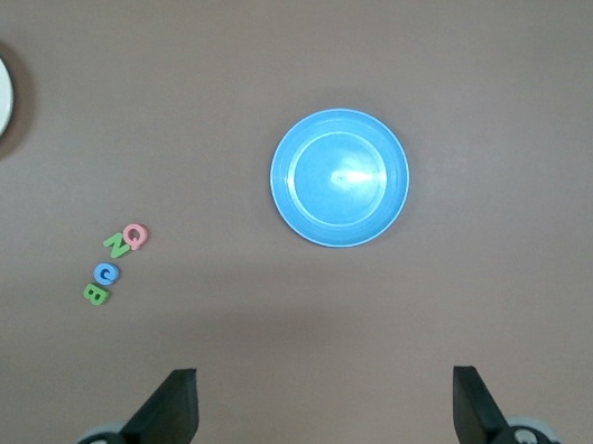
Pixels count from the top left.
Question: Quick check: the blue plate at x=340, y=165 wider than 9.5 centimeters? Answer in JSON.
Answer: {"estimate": true}

